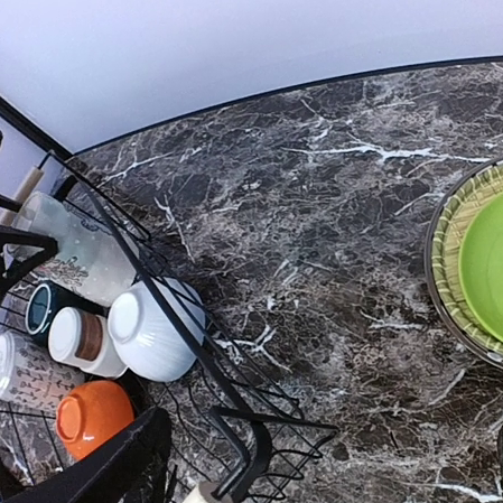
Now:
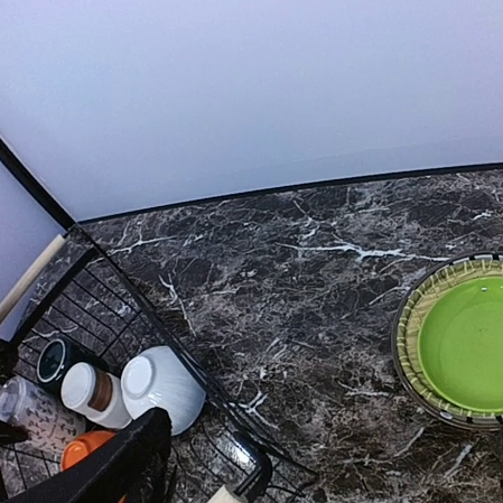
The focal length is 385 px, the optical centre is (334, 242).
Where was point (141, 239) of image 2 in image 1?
[136, 160]
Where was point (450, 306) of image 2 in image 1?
[497, 217]
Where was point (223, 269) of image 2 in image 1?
[223, 183]
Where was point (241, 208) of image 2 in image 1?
[242, 114]
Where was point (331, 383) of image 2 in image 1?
[351, 313]
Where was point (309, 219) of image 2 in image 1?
[320, 118]
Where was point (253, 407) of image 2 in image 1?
[261, 344]
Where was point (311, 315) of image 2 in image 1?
[326, 230]
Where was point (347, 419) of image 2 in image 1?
[372, 358]
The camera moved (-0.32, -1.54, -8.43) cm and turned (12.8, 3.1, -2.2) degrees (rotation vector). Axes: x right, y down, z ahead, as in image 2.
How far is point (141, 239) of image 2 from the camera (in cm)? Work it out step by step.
In image 1: (136, 160)
Lens distortion: too large to triangulate
Estimated depth ≈ 71.5 cm
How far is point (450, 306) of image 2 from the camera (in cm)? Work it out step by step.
In image 1: (497, 217)
Lens distortion: too large to triangulate
Estimated depth ≈ 39.2 cm
